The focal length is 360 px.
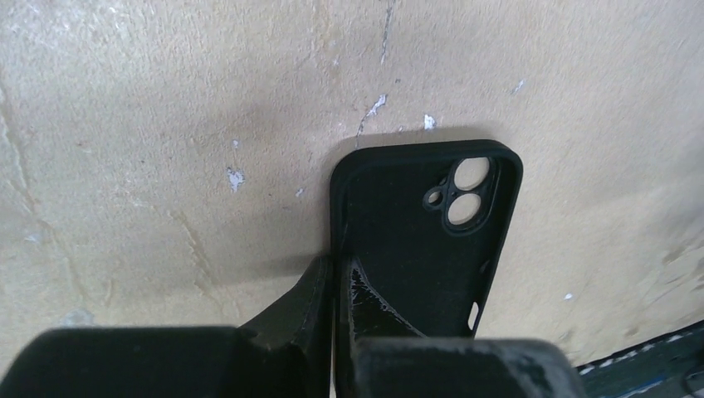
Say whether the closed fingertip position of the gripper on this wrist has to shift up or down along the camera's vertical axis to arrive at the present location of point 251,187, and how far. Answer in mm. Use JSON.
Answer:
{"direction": "up", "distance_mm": 30}

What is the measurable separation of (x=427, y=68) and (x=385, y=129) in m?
0.025

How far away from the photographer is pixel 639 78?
0.146m

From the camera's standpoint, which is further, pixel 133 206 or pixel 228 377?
pixel 133 206

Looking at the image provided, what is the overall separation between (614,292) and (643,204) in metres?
0.074

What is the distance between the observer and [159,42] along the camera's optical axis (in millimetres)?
95

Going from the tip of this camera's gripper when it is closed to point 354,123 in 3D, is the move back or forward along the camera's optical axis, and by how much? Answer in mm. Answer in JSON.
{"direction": "back", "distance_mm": 26}

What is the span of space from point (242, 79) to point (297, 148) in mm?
28

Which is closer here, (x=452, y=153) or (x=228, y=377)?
(x=228, y=377)

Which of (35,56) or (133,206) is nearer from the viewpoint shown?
(35,56)

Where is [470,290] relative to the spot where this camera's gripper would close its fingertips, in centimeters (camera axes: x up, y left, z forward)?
(-2.0, -6.6, 3.5)

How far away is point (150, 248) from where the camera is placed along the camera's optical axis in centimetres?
12.5

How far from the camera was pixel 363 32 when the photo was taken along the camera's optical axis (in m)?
0.108

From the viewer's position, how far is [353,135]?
12.4 centimetres

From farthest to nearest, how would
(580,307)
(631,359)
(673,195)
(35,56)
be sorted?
1. (631,359)
2. (580,307)
3. (673,195)
4. (35,56)

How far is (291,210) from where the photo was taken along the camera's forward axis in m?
0.133

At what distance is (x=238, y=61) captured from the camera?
0.103 meters

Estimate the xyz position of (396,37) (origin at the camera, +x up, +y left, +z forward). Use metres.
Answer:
(0.051, -0.012, 0.111)

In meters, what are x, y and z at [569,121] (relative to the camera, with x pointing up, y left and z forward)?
(0.034, -0.088, 0.148)

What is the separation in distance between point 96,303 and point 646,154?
249mm

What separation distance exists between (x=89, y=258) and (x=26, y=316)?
0.034 metres

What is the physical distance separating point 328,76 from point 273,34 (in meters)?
0.020

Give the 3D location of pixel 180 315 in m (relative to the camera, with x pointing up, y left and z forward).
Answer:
(-0.046, 0.072, 0.145)

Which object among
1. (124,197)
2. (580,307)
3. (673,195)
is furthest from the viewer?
(580,307)

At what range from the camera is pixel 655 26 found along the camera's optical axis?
0.443 feet

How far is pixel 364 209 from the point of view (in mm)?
138

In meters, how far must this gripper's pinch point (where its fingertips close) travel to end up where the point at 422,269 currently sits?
0.041
